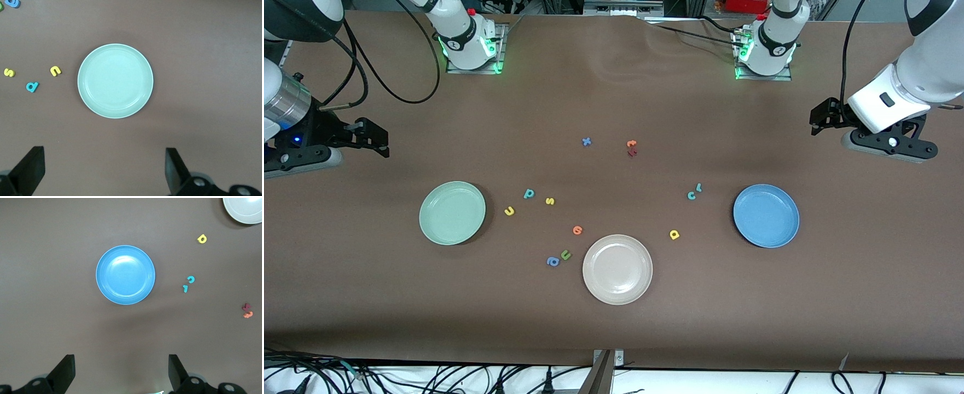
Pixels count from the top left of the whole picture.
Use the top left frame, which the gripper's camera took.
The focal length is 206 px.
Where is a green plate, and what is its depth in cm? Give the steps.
Position in the image: (116, 80)
Opposite edges: (88, 54), (142, 107)
Span in pixels = √((142 − 88)² + (107 − 54)²) = 76 px
True span ≈ 20.1 cm
Depth = focal length × true span ÷ span in pixels = 206 × 20.1 ÷ 76 = 54.5 cm
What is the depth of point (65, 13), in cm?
54.0
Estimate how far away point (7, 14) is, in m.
0.537
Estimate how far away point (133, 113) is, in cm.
57.8
